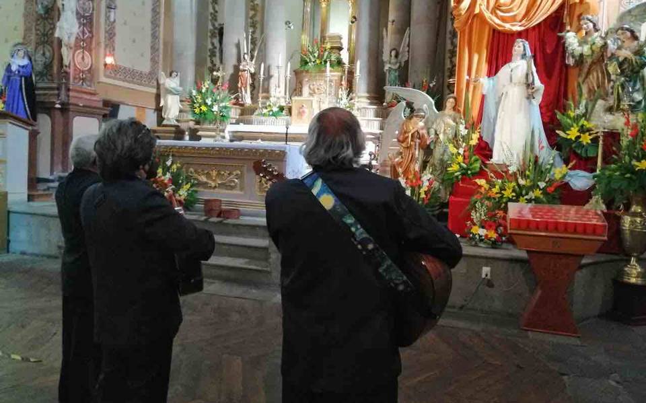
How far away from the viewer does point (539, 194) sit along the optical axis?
5.28 m

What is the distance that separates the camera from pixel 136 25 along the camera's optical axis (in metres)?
11.6

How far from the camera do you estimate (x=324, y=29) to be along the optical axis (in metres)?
13.3

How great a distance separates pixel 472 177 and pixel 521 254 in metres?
1.78

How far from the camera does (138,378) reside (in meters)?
2.01

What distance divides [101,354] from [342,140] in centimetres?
181

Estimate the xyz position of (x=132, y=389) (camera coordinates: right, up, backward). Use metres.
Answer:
(-0.72, -0.71, -2.00)

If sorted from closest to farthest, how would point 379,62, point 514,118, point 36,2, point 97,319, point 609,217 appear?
point 97,319
point 609,217
point 514,118
point 36,2
point 379,62

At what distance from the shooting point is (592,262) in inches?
188

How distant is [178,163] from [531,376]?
214 inches

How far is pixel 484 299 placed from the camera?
15.6ft

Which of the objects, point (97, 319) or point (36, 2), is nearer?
point (97, 319)

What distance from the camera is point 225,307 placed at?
16.0 ft

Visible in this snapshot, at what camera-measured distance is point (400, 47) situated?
10898 millimetres

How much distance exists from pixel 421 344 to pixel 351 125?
2.77 m

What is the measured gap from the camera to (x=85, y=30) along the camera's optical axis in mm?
9938

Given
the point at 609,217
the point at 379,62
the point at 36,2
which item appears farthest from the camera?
the point at 379,62

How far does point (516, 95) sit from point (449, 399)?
438 centimetres

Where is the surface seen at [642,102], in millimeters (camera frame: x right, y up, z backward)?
(3430, 1060, -5656)

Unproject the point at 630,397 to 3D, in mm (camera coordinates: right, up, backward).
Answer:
(1870, -1189, -3205)

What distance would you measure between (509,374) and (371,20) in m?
9.13

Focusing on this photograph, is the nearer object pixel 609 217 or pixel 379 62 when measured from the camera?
pixel 609 217

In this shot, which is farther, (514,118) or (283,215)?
(514,118)
